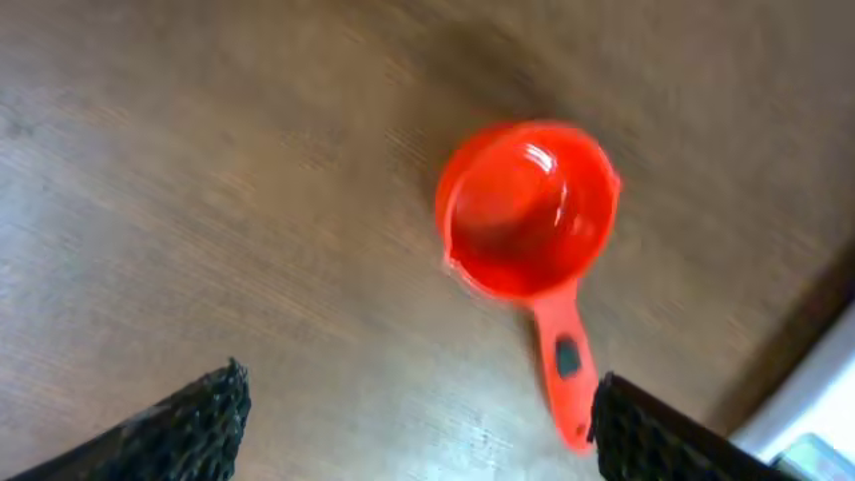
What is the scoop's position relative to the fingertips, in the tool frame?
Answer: Seen from the gripper's frame, the fingertips reach the scoop by moving 38 millimeters right, 21 millimeters up and 83 millimeters forward.
